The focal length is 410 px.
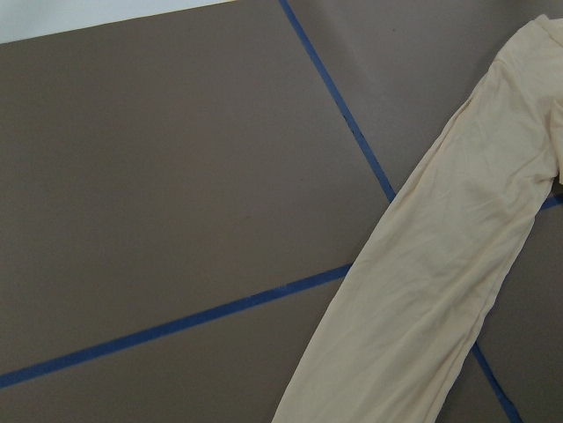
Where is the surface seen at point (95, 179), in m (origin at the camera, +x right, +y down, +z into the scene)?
(-0.183, -0.034, 0.403)

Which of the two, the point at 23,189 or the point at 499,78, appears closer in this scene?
the point at 23,189

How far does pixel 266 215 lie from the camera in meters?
0.392

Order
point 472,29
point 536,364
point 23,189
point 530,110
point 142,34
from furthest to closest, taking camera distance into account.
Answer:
point 472,29 > point 142,34 > point 530,110 > point 23,189 > point 536,364

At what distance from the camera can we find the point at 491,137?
1.476 ft

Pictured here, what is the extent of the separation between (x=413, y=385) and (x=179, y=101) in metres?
0.364

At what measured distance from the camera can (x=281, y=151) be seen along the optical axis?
430 millimetres

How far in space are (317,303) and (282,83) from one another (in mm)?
262

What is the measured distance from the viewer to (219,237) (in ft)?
1.242

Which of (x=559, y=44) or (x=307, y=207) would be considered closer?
(x=307, y=207)

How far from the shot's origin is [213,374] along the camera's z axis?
0.322 metres

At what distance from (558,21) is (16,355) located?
0.739 meters

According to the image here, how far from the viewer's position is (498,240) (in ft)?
1.278

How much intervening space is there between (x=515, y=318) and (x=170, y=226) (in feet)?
1.043

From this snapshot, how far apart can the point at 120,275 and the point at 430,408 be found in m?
0.276

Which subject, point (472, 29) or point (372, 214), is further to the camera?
point (472, 29)

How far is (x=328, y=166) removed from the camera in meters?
0.423

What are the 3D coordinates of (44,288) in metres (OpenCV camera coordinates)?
(-0.202, 0.064, 0.348)

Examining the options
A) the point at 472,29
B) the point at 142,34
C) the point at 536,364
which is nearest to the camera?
the point at 536,364

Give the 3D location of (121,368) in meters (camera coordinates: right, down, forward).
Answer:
(-0.126, 0.122, 0.321)

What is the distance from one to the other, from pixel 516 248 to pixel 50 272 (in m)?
0.425

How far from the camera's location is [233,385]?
319 mm

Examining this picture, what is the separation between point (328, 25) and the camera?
529mm
